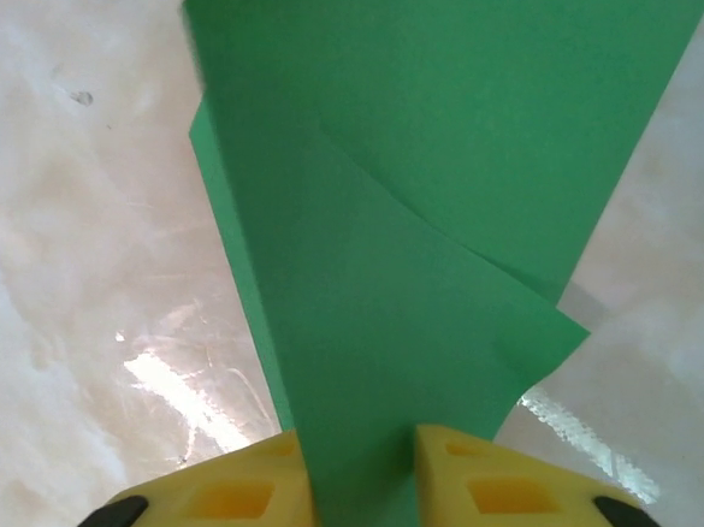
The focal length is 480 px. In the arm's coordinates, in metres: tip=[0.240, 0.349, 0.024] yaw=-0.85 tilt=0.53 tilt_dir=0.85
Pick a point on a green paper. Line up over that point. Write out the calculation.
Green paper: pixel (406, 306)
Going straight down, the gripper lands at: (373, 447)
Gap right in the image: about 0.007 m
Gap up in the image: about 0.027 m
Image right, in the arm's axes = (cos(yaw), sin(yaw)) = (cos(-0.85), sin(-0.85)) = (0.660, -0.751)
Image up, in the arm's axes = (-sin(yaw), cos(yaw)) = (0.751, 0.660)
Move = gap right * image right + gap up * image up = 0.007 * (0.660, -0.751) + 0.027 * (0.751, 0.660) = (0.025, 0.013) m
Target = tip + move = (0.240, 0.349) + (0.025, 0.013) = (0.265, 0.362) m
Length of the move = sqrt(0.025^2 + 0.013^2) = 0.028 m
Lined up before the move (within 0.02 m)? 0.028 >= 0.02, so no
